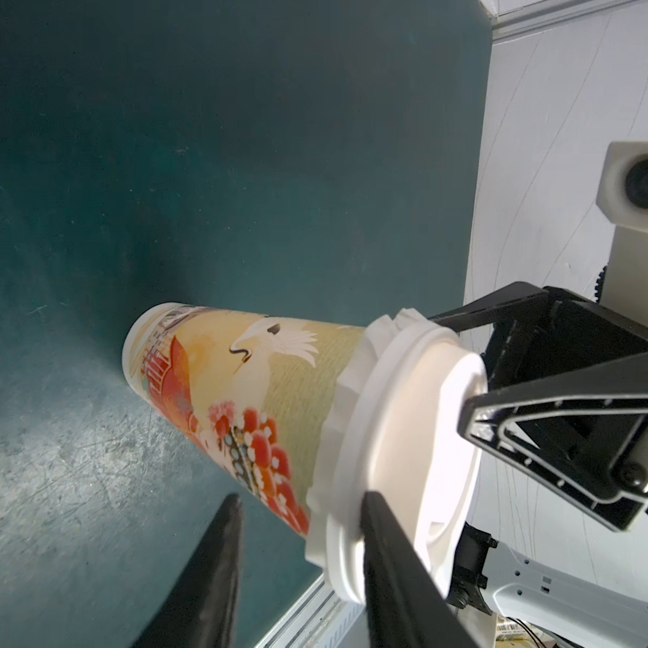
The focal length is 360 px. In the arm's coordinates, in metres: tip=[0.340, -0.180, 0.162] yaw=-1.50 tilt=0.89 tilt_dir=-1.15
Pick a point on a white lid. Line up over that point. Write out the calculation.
White lid: pixel (391, 449)
Where the gripper would land: (302, 520)
Gap right in the picture: about 0.020 m
Gap up in the picture: about 0.017 m
Picture right, in the arm's axes = (cos(yaw), sin(yaw)) = (cos(-1.50), sin(-1.50)) = (0.071, -0.997)
Picture up, in the arm's axes = (-sin(yaw), cos(yaw)) = (0.997, 0.071)
Move = gap right * picture right + gap up * picture up = 0.020 * (0.071, -0.997) + 0.017 * (0.997, 0.071) = (0.018, -0.019) m
New position = tip + move = (0.340, -0.180) + (0.018, -0.019) = (0.358, -0.199) m
Distance to move = sqrt(0.018^2 + (-0.019)^2) = 0.026 m
Lined up to begin with (within 0.02 m)? 0.026 >= 0.02, so no
